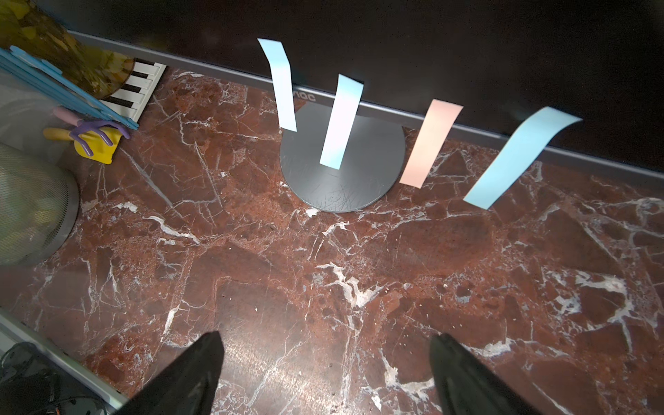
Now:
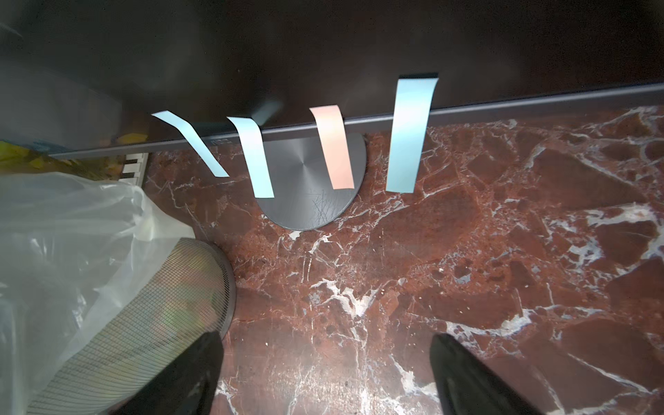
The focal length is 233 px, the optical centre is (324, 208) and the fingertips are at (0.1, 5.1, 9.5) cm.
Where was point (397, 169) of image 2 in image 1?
[484, 187]
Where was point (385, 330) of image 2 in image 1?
[380, 326]
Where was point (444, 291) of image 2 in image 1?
[443, 305]
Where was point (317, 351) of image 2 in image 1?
[308, 329]
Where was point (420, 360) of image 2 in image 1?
[407, 360]
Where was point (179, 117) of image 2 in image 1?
[285, 54]
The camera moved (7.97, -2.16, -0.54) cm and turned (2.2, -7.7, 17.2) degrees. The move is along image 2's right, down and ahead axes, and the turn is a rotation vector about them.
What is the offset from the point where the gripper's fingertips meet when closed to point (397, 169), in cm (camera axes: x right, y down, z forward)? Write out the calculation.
In image 1: (484, 187)
Lens distortion: small
Without the rotation = (484, 187) rotated by (-2.2, 7.7, -17.2) degrees = (519, 138)
Shift in x = 519 - 397 = 122 px
Pixels from centre = 519 - 324 = 195 px
Depth = (focal length * move right - pixels from centre * move ahead) / shift = (233 * 7.97 - 195 * (-0.54)) / 122 = (1857.01 - (-105.3)) / 122 = 1962.31 / 122 = 16.1 cm
Right of the camera ≈ 5.1 cm
Down from the camera ≈ -2.5 cm
From the fingertips = (right, down, depth) - fingertips = (5.1, -2.5, 16.1) - (0.1, 5.1, 9.5) = (5.0, -7.6, 6.6) cm
Between the fingers? no
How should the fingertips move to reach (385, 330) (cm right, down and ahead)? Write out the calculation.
In image 1: (380, 326)
Lens distortion: small
Without the rotation = (380, 326) rotated by (-2.2, 7.7, -17.2) degrees = (452, 316)
Shift in x = 452 - 385 = 67 px
Pixels from centre = 452 - 324 = 128 px
Depth = (focal length * move right - pixels from centre * move ahead) / shift = (233 * 7.97 - 128 * (-0.54)) / 67 = (1857.01 - (-69.12)) / 67 = 1926.13 / 67 = 28.7 cm
Right of the camera ≈ 7.5 cm
Down from the camera ≈ 14.1 cm
From the fingertips = (right, down, depth) - fingertips = (7.5, 14.1, 28.7) - (0.1, 5.1, 9.5) = (7.4, 9.0, 19.2) cm
Between the fingers? no
